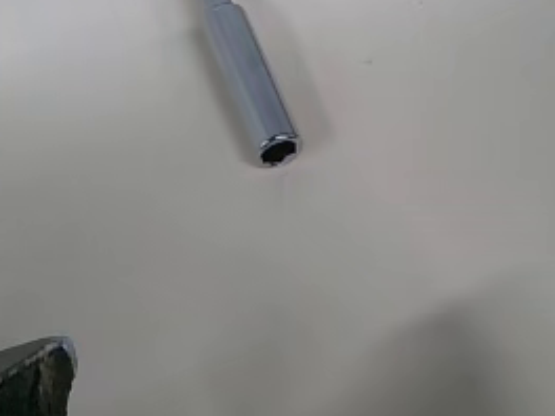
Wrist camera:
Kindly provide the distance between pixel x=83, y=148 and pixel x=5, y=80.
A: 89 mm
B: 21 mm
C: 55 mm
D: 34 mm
B

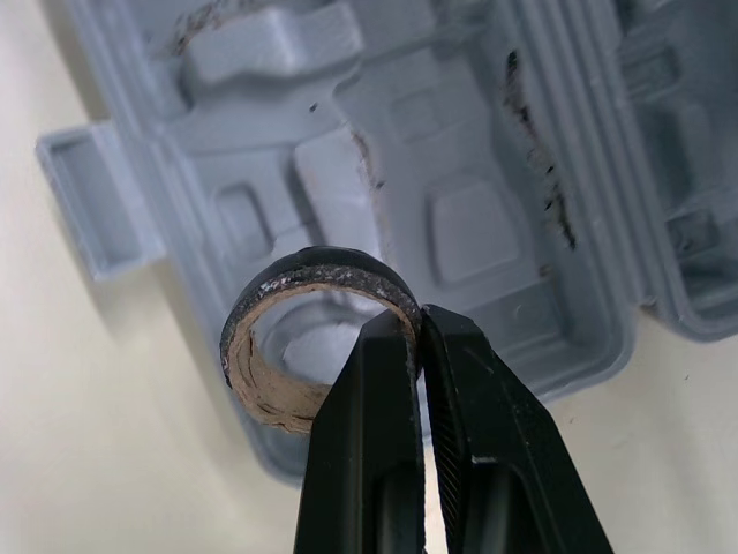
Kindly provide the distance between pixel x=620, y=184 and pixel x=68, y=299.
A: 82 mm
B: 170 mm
B

